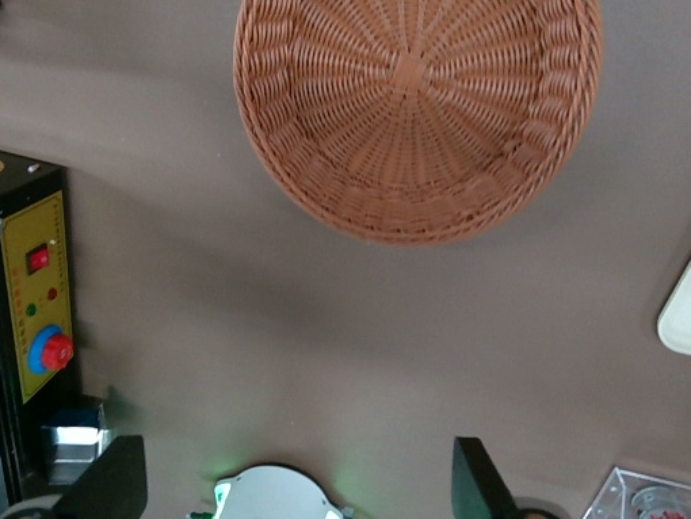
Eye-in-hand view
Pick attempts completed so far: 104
**Question:** For pixel 286,99 and pixel 144,489, how much farther from the camera is the first? Round it. Don't use digits.
**Answer:** Thirty-four centimetres.

**Question:** So how far is pixel 244,495 from the basket at 417,79? Round it. Don't use digits.
**Answer:** Fifty-five centimetres.

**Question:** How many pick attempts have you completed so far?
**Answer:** 104 pick attempts

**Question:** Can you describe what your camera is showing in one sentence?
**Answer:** A round woven wicker basket sits on a plain grey-brown surface, with a black machine with a yellow control panel at the left, dark gripper fingers at the bottom edge, and a few partly visible white and clear objects around the edges.

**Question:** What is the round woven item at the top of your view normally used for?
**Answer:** It is normally used for holding or serving things such as bread or fruit.

**Question:** Checking: how far is the basket at 417,79 from my camera right now? Round it. Don't use digits.
**Answer:** Forty-seven centimetres.

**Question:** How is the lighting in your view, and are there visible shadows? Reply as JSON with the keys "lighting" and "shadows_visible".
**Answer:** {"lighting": "soft and somewhat dim", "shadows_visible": true}

